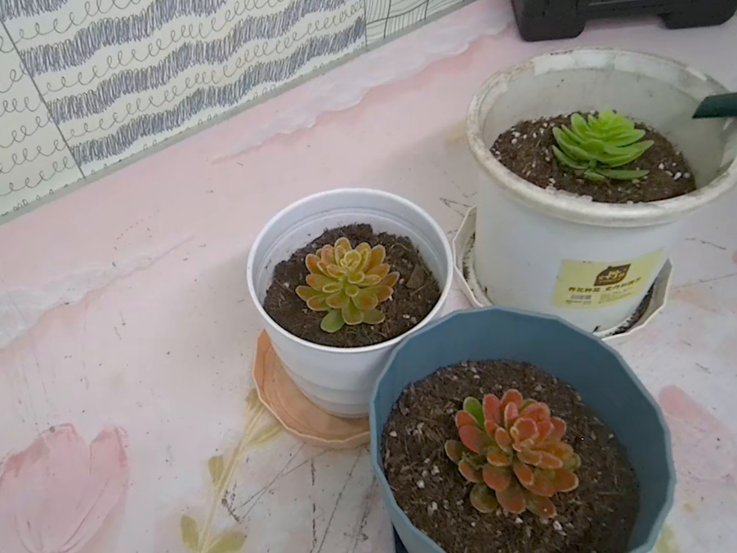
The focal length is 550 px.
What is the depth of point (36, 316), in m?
0.532
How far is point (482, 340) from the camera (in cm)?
32.0
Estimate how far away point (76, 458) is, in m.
0.434
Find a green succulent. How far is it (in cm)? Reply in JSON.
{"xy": [597, 143], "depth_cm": 36.9}
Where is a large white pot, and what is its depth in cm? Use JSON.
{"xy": [560, 245], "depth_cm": 35.2}
